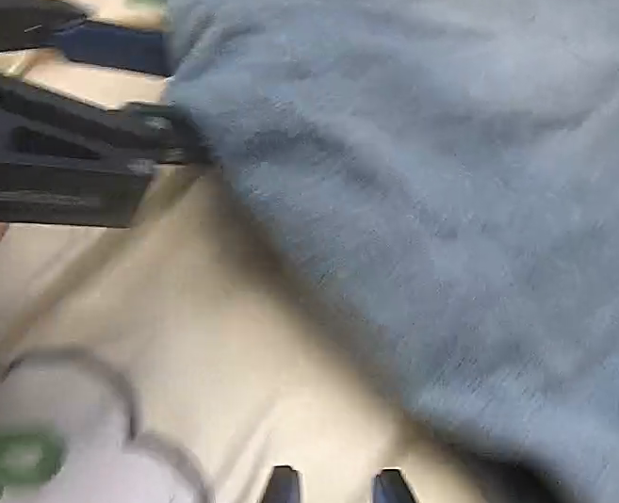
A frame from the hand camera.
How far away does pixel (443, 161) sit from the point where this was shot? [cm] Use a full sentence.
From the lens, pixel (443, 161) is about 23.7cm away.
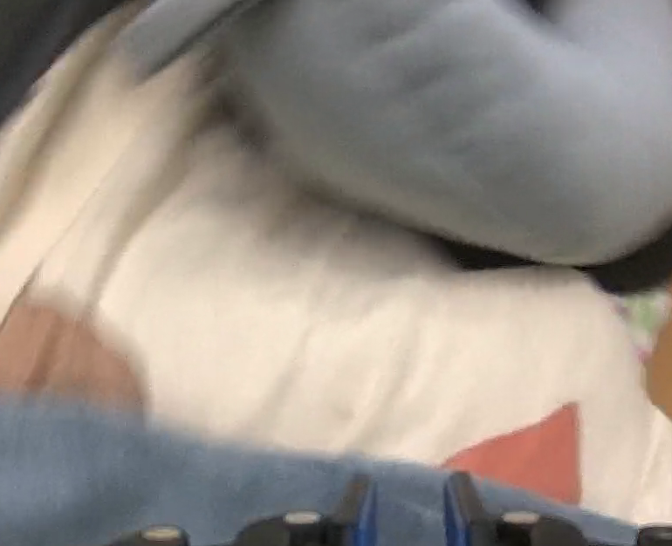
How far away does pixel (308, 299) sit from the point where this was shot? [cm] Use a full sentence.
From the lens, pixel (308, 299) is about 19.6cm away.
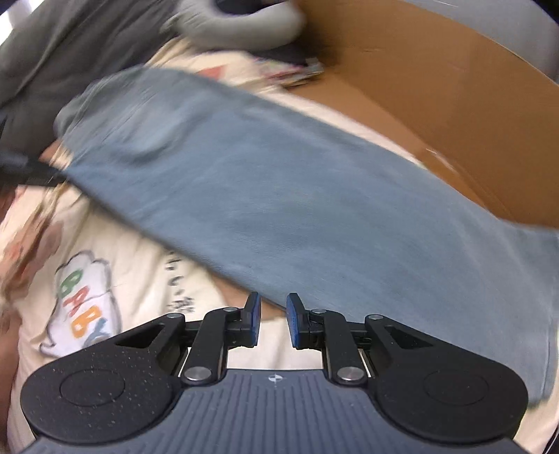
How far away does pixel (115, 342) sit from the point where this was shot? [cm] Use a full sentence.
From the lens, pixel (115, 342) is about 6.4cm away.
